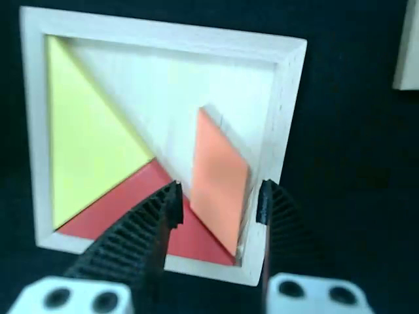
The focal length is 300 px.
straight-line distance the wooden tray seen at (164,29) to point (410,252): 6.6 in
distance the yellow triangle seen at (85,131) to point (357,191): 5.5 in
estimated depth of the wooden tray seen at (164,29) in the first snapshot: 5.4 in
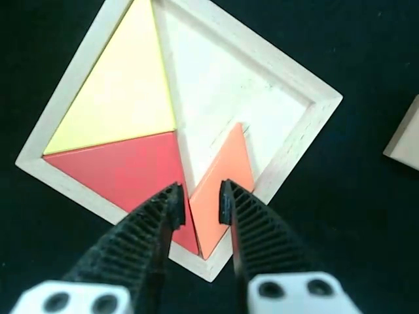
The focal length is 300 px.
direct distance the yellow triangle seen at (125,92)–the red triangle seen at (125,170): 1.6 in
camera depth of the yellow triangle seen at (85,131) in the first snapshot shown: 6.0 in
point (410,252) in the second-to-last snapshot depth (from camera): 6.1 in
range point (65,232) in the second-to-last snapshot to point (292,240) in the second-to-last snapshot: 5.1 in
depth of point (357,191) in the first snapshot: 5.9 in
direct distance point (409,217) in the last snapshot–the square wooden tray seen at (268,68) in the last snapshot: 4.7 in
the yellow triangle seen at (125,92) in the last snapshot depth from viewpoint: 6.1 in
